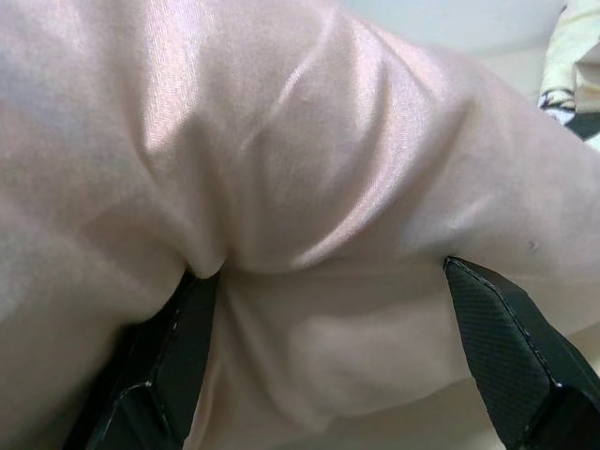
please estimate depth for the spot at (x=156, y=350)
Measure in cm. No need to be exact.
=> 7 cm
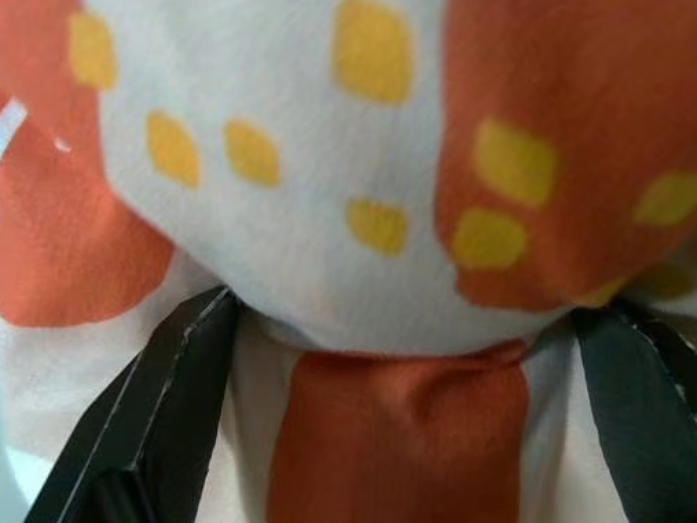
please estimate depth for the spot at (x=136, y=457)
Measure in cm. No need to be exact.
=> 7 cm
